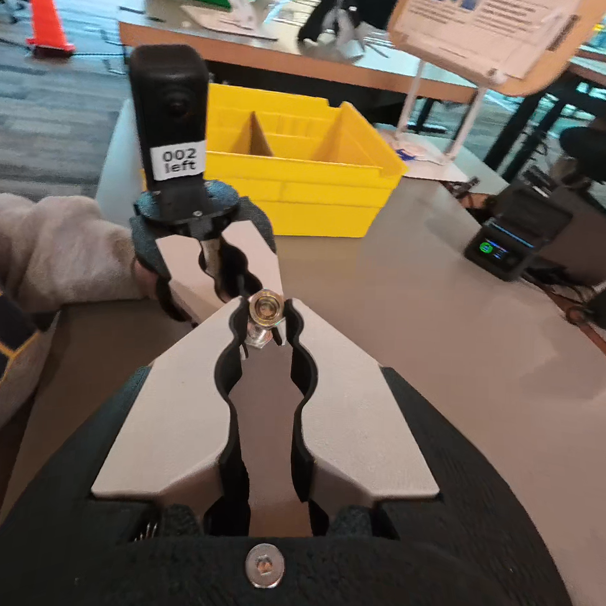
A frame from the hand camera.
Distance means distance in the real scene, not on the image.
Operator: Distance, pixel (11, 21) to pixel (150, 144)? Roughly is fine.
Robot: 458 centimetres
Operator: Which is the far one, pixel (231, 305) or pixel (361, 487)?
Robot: pixel (231, 305)
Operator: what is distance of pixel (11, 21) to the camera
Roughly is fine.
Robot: 307 centimetres
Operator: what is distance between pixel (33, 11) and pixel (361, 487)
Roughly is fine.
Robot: 392 centimetres
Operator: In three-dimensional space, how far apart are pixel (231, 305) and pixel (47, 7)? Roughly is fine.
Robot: 381 centimetres
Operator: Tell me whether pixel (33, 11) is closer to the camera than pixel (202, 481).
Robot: no
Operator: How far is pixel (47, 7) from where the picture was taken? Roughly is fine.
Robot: 256 centimetres
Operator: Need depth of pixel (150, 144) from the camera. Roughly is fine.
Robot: 22 centimetres
